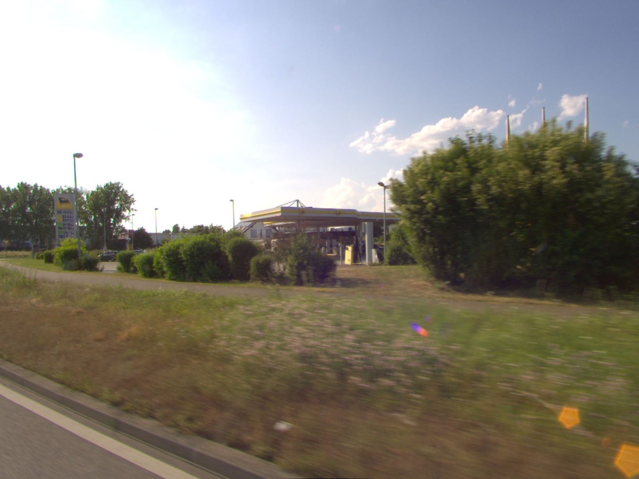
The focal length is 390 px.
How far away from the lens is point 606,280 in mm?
9679

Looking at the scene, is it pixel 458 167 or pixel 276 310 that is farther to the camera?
pixel 458 167

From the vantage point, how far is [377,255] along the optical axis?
2535cm

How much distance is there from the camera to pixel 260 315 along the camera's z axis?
253 inches

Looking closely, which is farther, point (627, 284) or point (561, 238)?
point (627, 284)

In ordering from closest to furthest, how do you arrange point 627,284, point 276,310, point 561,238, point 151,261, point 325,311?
1. point 325,311
2. point 276,310
3. point 561,238
4. point 627,284
5. point 151,261

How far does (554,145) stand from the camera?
9.04 meters

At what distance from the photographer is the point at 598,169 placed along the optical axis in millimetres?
8604

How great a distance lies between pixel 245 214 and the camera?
5284 centimetres

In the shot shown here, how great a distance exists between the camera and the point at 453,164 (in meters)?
10.3

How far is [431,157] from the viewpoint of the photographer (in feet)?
34.1

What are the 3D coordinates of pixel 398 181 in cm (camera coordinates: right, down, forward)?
(250, -177, 1234)

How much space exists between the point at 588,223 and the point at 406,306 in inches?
219

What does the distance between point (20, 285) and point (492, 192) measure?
47.3 feet

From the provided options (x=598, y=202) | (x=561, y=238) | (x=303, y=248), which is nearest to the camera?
(x=598, y=202)

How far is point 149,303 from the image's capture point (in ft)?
29.9

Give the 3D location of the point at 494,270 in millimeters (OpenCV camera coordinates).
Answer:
(4561, 773, 10125)

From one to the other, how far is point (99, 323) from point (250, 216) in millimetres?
44708

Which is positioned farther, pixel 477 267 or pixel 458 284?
pixel 458 284

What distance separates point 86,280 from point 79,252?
45.2 ft

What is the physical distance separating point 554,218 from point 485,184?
1.73m

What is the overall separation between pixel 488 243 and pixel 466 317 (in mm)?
4865

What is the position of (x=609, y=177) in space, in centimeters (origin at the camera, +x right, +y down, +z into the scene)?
(605, -125, 809)
